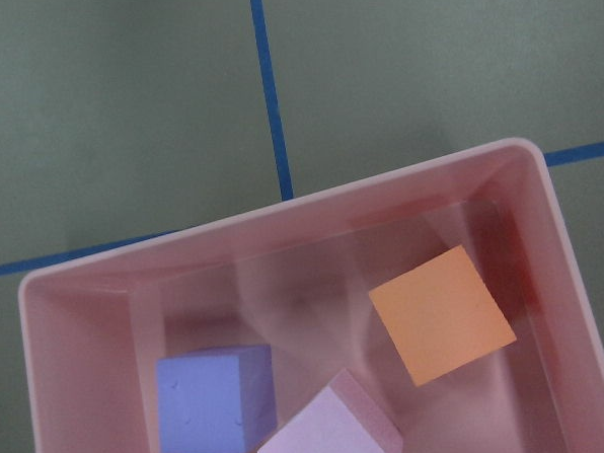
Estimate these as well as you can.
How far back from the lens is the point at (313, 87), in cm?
From the viewpoint of this photo, the point at (313, 87) is 37.9 centimetres away.
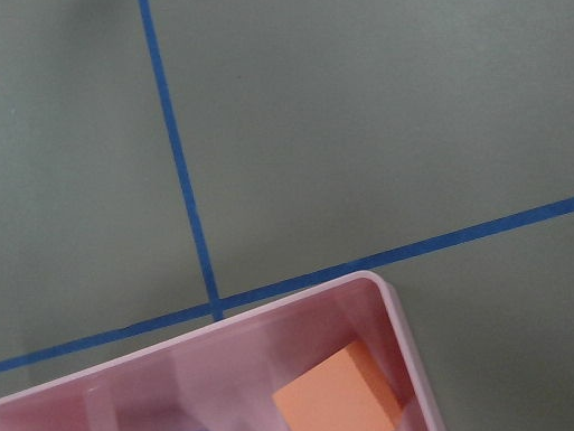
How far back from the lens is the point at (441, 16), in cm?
From the viewpoint of this photo, the point at (441, 16) is 40.1 centimetres away.
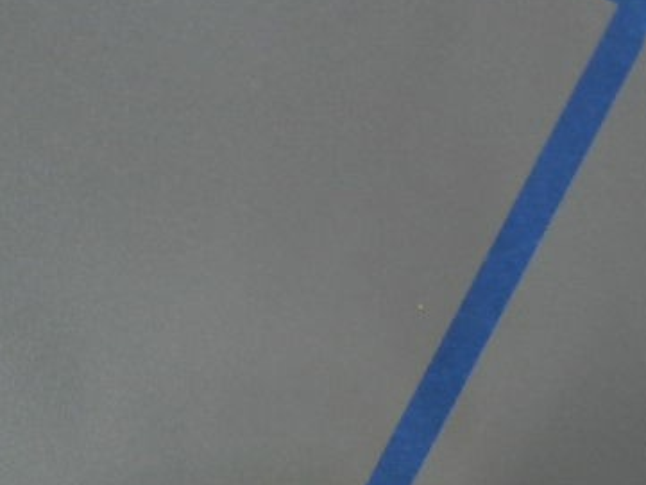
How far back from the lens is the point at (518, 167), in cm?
From the viewpoint of this photo, the point at (518, 167) is 20.6 centimetres away.
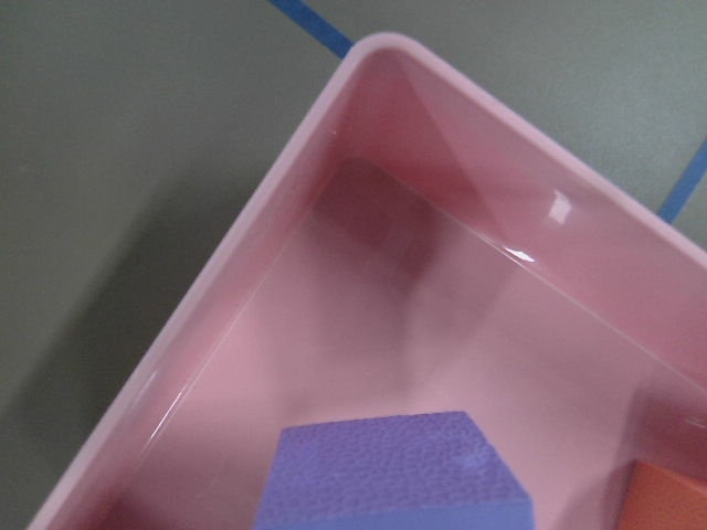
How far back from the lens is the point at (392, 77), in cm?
From the viewpoint of this photo, the point at (392, 77) is 16.2 centimetres away.
